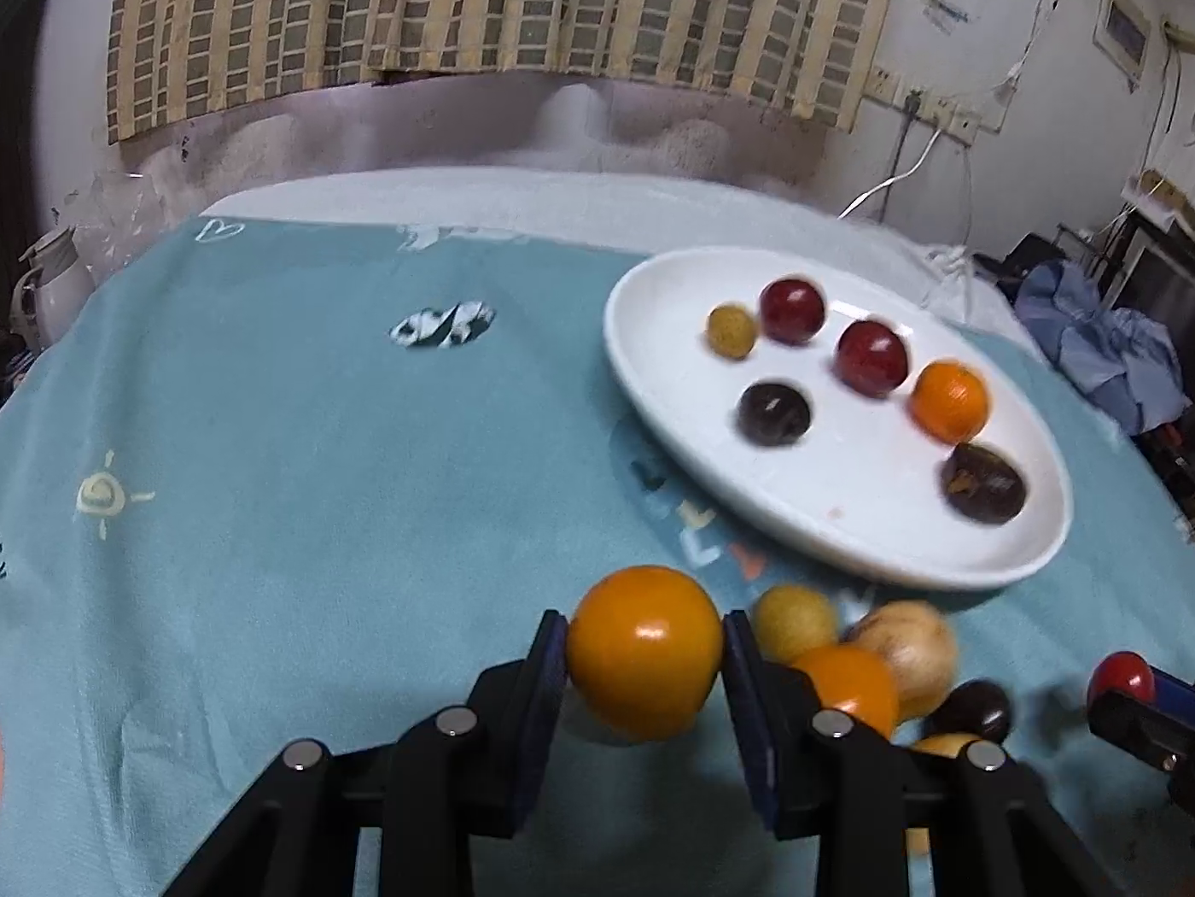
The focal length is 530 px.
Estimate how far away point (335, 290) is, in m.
0.251
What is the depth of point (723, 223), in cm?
43.3
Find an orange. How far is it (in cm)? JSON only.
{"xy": [645, 650], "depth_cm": 9.9}
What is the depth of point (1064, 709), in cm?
15.2
